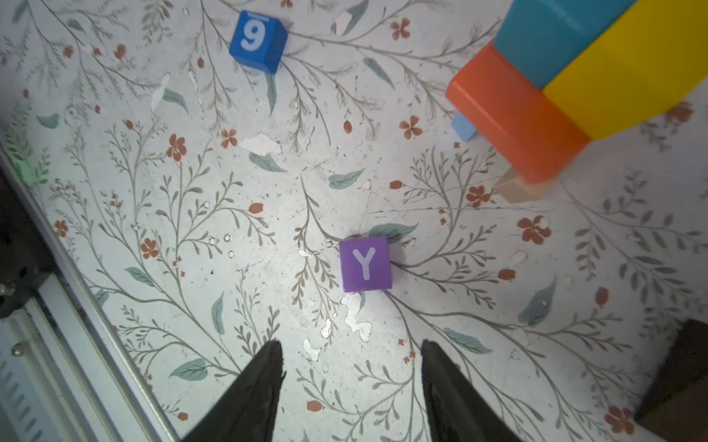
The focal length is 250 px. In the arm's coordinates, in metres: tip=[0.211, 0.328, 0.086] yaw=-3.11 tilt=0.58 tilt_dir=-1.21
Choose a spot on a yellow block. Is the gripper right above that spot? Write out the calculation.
Yellow block: at (642, 65)
Spot straight below the gripper: (371, 306)
Error right in the image ~ 0.093 m
Error up in the image ~ 0.091 m
Image right, in the arm's axes = (cos(yaw), sin(yaw)) = (cos(-3.11), sin(-3.11)) = (-1.000, -0.032)
Image up, in the arm's axes = (-sin(yaw), cos(yaw)) = (0.032, -1.000)
Move = error right * image right + error up * image up = 0.093 * (-1.000, -0.032) + 0.091 * (0.032, -1.000) = (-0.090, -0.094) m
Target = tip + move = (0.211, 0.328) + (-0.090, -0.094) = (0.121, 0.234) m
Length of the move = sqrt((-0.090)**2 + (-0.094)**2) = 0.130 m
Lined up (within 0.02 m)? 0.130 >= 0.02, so no
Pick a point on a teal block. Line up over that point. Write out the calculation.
Teal block: at (549, 30)
Spot straight below the gripper: (371, 306)
Error right in the image ~ 0.071 m
Error up in the image ~ 0.109 m
Image right, in the arm's axes = (cos(yaw), sin(yaw)) = (cos(-3.11), sin(-3.11)) = (-1.000, -0.032)
Image up, in the arm's axes = (-sin(yaw), cos(yaw)) = (0.032, -1.000)
Move = error right * image right + error up * image up = 0.071 * (-1.000, -0.032) + 0.109 * (0.032, -1.000) = (-0.068, -0.111) m
Target = tip + move = (0.211, 0.328) + (-0.068, -0.111) = (0.143, 0.217) m
Length of the move = sqrt((-0.068)**2 + (-0.111)**2) = 0.130 m
Lined up already (within 0.02 m)? 0.130 >= 0.02, so no
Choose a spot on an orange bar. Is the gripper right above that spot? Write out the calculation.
Orange bar: at (517, 118)
Spot straight below the gripper: (371, 306)
Error right in the image ~ 0.071 m
Error up in the image ~ 0.090 m
Image right, in the arm's axes = (cos(yaw), sin(yaw)) = (cos(-3.11), sin(-3.11)) = (-1.000, -0.032)
Image up, in the arm's axes = (-sin(yaw), cos(yaw)) = (0.032, -1.000)
Move = error right * image right + error up * image up = 0.071 * (-1.000, -0.032) + 0.090 * (0.032, -1.000) = (-0.068, -0.092) m
Target = tip + move = (0.211, 0.328) + (-0.068, -0.092) = (0.143, 0.236) m
Length of the move = sqrt((-0.068)**2 + (-0.092)**2) = 0.114 m
Lined up (within 0.02 m)? 0.114 >= 0.02, so no
